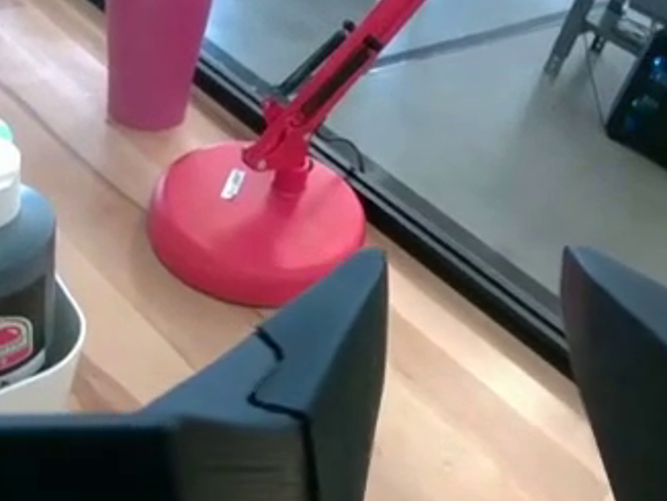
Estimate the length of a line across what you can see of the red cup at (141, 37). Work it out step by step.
Physical span ~ 6.7 cm
Endpoints: (107, 37), (201, 37)
Apparent span = 201 - 107 = 94 px
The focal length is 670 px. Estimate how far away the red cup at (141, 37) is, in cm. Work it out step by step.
Depth = focal length * physical span / apparent span = 670 * 6.7 / 94 = 47.8 cm
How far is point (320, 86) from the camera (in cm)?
43.3
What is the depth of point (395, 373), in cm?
40.9
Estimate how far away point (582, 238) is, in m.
2.116
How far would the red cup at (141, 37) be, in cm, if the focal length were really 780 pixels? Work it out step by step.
Depth = focal length * physical span / apparent span = 780 * 6.7 / 94 = 55.6 cm
